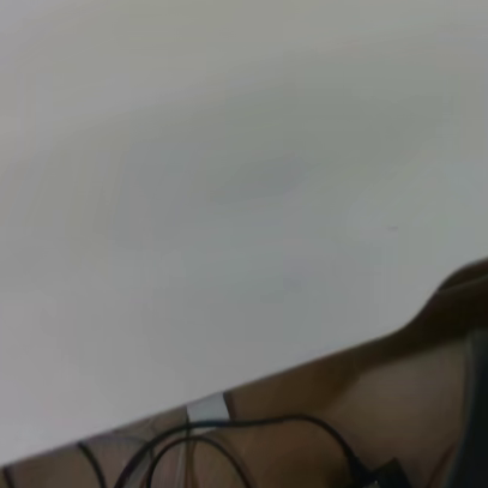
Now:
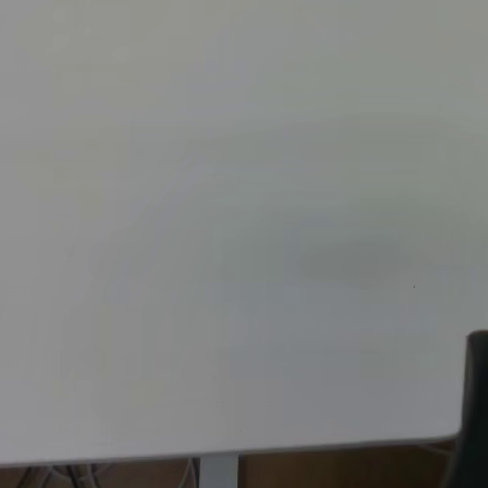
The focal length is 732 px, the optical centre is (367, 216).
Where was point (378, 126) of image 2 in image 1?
[239, 22]
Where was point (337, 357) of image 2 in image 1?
[262, 286]
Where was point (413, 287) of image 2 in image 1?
[321, 192]
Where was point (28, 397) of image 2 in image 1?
out of view
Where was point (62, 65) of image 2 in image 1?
out of view
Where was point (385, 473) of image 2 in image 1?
hidden
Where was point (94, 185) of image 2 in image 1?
out of view
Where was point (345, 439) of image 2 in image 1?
[292, 363]
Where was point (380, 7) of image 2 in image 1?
out of view
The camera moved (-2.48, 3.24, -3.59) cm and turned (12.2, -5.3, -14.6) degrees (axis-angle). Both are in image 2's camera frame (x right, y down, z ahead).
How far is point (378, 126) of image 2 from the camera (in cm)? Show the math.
Same point in image 1: (239, 22)
Lens distortion: small
Without the rotation = (239, 22) rotated by (-12.2, 5.3, 14.6) degrees = (342, 166)
Parallax in y = 166 − 126 = 40 px
Pixels from centre = 166 − 216 = -50 px
Depth = (focal length × move down − pixels from centre × move ahead) / parallax = (732 × 3.24 − (-50) × (-3.59)) / 40 = (2371.68 − 179.5) / 40 = 2192.18 / 40 = 54.8 cm
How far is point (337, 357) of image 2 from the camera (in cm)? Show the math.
Same point in image 1: (262, 286)
Lens distortion: small
Without the rotation = (262, 286) rotated by (-12.2, 5.3, 14.6) degrees = (292, 424)
Parallax in y = 424 − 357 = 67 px
Pixels from centre = 424 − 216 = 208 px
Depth = (focal length × move down − pixels from centre × move ahead) / parallax = (732 × 3.24 − 208 × (-3.59)) / 67 = (2371.68 − (-746.72)) / 67 = 3118.4 / 67 = 46.5 cm
